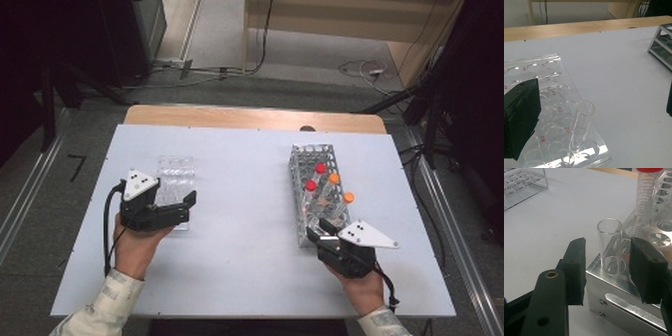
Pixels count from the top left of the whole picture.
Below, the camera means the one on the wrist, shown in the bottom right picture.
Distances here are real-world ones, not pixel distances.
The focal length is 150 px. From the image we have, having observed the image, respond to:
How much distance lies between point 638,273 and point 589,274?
0.042 m

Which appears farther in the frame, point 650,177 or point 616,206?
point 616,206

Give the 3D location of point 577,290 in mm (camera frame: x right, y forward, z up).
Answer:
(-5, 77, -20)

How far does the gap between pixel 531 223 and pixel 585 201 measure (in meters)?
0.121

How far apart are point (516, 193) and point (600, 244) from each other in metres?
0.296

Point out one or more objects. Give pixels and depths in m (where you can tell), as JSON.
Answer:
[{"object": "metal rack", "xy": [624, 304], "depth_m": 0.116}, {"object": "open glass tube", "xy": [610, 246]}, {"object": "red-capped tube", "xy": [644, 199], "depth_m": 0.132}]

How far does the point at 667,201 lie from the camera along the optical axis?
0.174 meters

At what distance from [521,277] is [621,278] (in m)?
0.146

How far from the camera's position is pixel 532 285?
195mm

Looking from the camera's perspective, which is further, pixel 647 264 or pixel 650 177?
pixel 650 177

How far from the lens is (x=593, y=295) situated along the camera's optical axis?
136 mm

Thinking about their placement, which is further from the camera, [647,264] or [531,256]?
[531,256]

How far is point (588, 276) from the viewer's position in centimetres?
11.8

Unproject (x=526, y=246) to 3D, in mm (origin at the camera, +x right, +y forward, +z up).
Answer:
(-95, 242, 8)

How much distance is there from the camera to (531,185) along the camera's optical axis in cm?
37.7

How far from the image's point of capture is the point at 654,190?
12.8cm

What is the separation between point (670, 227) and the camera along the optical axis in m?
0.144

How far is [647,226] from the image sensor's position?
0.147 meters
